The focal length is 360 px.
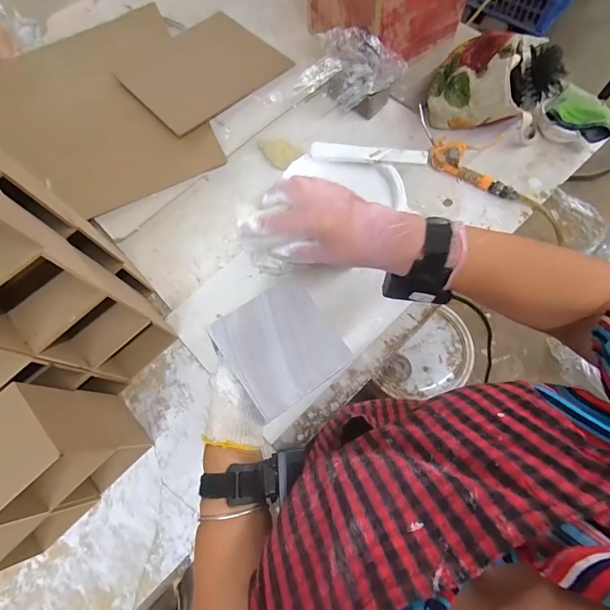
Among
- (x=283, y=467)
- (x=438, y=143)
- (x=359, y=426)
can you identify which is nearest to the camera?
(x=283, y=467)

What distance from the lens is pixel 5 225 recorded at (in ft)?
0.991

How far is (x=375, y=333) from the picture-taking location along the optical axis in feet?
2.038

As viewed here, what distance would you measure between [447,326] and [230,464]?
32.28 inches

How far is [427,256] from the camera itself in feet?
1.063

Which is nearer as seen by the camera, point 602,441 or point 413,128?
point 602,441

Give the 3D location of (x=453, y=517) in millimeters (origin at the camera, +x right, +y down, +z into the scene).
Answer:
(84, 121, 205)

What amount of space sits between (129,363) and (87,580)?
32.5 cm

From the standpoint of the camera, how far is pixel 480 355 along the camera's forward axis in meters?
1.233

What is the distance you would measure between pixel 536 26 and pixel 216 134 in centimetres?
162.2

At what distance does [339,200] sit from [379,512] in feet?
0.821

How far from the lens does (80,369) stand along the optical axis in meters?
0.509

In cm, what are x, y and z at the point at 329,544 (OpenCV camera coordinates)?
(1.6, 15.5, 23.2)

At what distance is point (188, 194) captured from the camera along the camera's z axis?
76.4 centimetres

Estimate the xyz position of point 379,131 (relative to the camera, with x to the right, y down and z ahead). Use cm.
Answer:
(16.1, -37.7, 78.0)

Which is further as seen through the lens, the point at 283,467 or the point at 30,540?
the point at 30,540

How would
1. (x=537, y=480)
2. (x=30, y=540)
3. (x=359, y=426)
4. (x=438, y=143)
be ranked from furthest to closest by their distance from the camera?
(x=438, y=143) → (x=30, y=540) → (x=359, y=426) → (x=537, y=480)

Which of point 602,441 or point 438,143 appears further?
point 438,143

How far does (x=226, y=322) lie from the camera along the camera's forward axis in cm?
35.7

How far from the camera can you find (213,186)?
76.0 centimetres

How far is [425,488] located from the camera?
22.6 cm

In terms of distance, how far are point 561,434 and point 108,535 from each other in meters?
0.632

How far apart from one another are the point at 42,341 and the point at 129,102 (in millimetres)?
679
